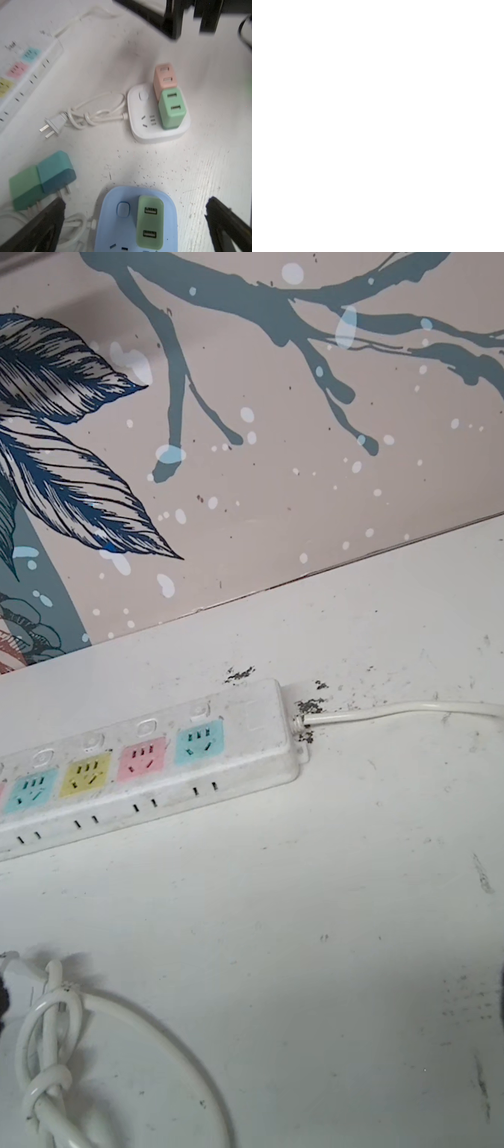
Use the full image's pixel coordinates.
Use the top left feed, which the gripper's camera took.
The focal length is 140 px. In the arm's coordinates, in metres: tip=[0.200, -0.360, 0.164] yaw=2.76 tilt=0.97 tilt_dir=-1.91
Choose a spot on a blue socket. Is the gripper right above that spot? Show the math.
Blue socket: pixel (106, 229)
Spot straight below the gripper: (137, 205)
Error right in the image ≈ -0.040 m
Error up in the image ≈ -0.024 m
Image right, in the arm's axes = (cos(yaw), sin(yaw)) = (cos(2.76), sin(2.76)) = (-0.928, 0.372)
Image up, in the arm's axes = (-sin(yaw), cos(yaw)) = (-0.372, -0.928)
Move = error right × image right + error up × image up = -0.040 × (-0.928, 0.372) + (-0.024) × (-0.372, -0.928) = (0.046, 0.007) m
New position = tip + move = (0.200, -0.360) + (0.046, 0.007) = (0.246, -0.353) m
Length of the move = √(0.046² + 0.007²) = 0.047 m
Lined up (within 0.02 m)? 0.047 ≥ 0.02, so no
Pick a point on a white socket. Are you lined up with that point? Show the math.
White socket: pixel (143, 128)
Spot straight below the gripper: (137, 205)
Error right in the image ≈ 0.011 m
Error up in the image ≈ 0.099 m
Image right, in the arm's axes = (cos(yaw), sin(yaw)) = (cos(2.76), sin(2.76)) = (-0.928, 0.372)
Image up, in the arm's axes = (-sin(yaw), cos(yaw)) = (-0.372, -0.928)
Move = error right × image right + error up × image up = 0.011 × (-0.928, 0.372) + 0.099 × (-0.372, -0.928) = (-0.047, -0.088) m
New position = tip + move = (0.200, -0.360) + (-0.047, -0.088) = (0.153, -0.448) m
Length of the move = √((-0.047)² + (-0.088)²) = 0.100 m
Lined up (within 0.02 m)? 0.100 ≥ 0.02, so no
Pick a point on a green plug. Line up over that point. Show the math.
Green plug: pixel (149, 222)
Spot straight below the gripper: (137, 205)
Error right in the image ≈ 0.012 m
Error up in the image ≈ -0.014 m
Image right, in the arm's axes = (cos(yaw), sin(yaw)) = (cos(2.76), sin(2.76)) = (-0.928, 0.372)
Image up, in the arm's axes = (-sin(yaw), cos(yaw)) = (-0.372, -0.928)
Move = error right × image right + error up × image up = 0.012 × (-0.928, 0.372) + (-0.014) × (-0.372, -0.928) = (-0.006, 0.017) m
New position = tip + move = (0.200, -0.360) + (-0.006, 0.017) = (0.194, -0.343) m
Length of the move = √((-0.006)² + 0.017²) = 0.018 m
Lined up before moving (within 0.02 m)? 0.018 < 0.02, so yes
